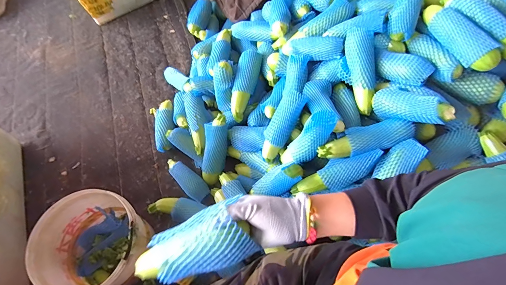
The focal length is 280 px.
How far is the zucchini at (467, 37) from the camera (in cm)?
70.5
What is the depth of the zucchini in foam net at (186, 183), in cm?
98.8
